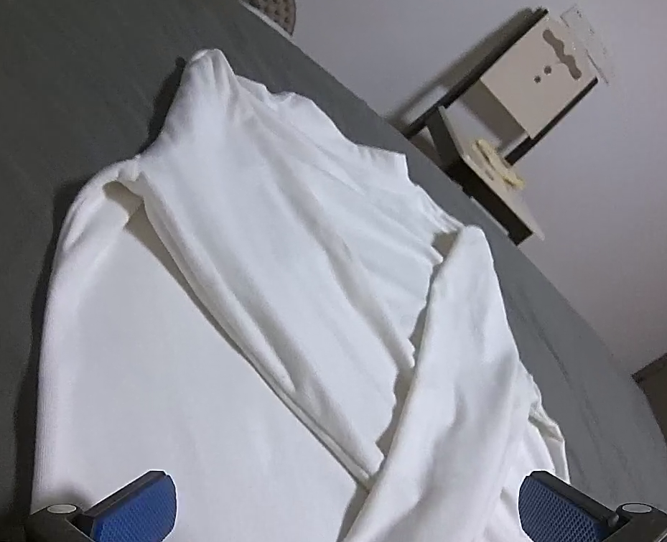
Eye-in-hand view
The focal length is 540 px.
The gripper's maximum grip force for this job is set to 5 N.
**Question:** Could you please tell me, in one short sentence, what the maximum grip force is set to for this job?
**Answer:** The maximum grip force is set to 5 N.

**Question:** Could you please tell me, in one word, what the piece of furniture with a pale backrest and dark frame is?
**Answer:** Chair

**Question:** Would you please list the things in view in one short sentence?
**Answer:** I can see a white long-sleeved garment on a dark grey surface, a chair with a yellowish item on its seat, a pale wall and two blue-padded gripper fingers.

**Question:** What's the distance to the spot at (650, 146) from the camera position? Round it.
**Answer:** Around 2.0m

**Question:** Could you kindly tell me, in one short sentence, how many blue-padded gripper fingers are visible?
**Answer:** There are two blue-padded gripper fingers visible.

